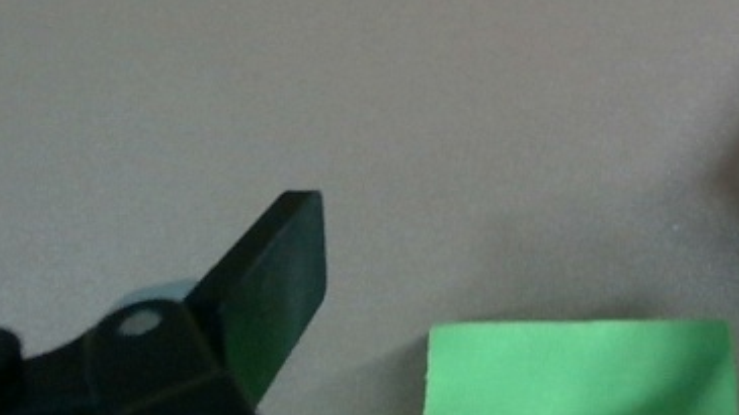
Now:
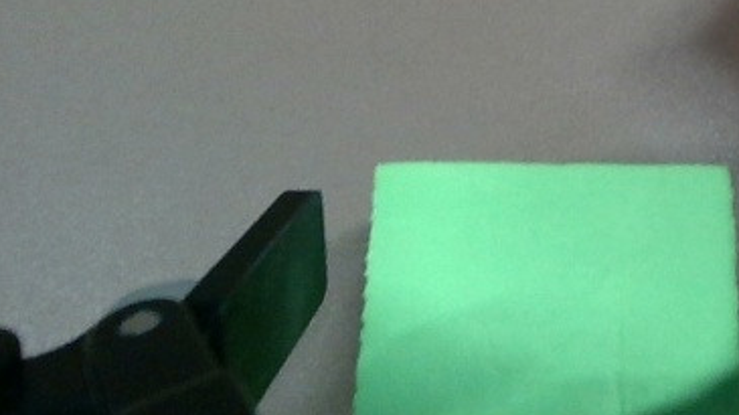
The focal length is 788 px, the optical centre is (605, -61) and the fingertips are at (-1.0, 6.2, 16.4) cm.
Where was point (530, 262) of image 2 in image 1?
out of view
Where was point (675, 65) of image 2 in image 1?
[688, 200]
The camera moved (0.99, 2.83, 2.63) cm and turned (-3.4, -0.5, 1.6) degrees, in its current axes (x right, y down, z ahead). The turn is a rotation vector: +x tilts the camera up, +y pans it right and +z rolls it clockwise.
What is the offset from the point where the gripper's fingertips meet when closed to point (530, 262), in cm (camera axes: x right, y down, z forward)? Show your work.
Same point in image 1: out of view, so can't triangulate
Depth by eye ≈ 12.5 cm
Right of the camera = (x - centre x) * depth / focal length = (530 - 605) * 12.5 / 788 = -1.2 cm
Down from the camera = (y - centre y) * depth / focal length = (262 - (-61)) * 12.5 / 788 = 5.1 cm
Offset = (right, down, depth) - fingertips = (-1.2, 5.1, 12.5) - (-1.0, 6.2, 16.4) = (-0.2, -1.1, -3.9) cm
Between the fingers? maybe
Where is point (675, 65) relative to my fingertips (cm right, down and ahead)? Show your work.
Same point in image 1: (688, 200)
Lens distortion: small
Without the rotation = (688, 200) rotated by (3.4, 0.5, -1.6) degrees = (700, 147)
Shift in y = 147 - 65 = 82 px
Pixels from centre = 147 - (-61) = 208 px
Depth = (focal length * move down - pixels from centre * move ahead) / shift = (788 * 2.83 - 208 * 2.63) / 82 = (2230.04 - 547.04) / 82 = 1683 / 82 = 20.5 cm
Right of the camera = (x - centre x) * depth / focal length = (675 - 605) * 20.5 / 788 = 1.8 cm
Down from the camera = (y - centre y) * depth / focal length = (65 - (-61)) * 20.5 / 788 = 3.3 cm
Offset = (right, down, depth) - fingertips = (1.8, 3.3, 20.5) - (-1.0, 6.2, 16.4) = (2.8, -2.9, 4.1) cm
Between the fingers? no
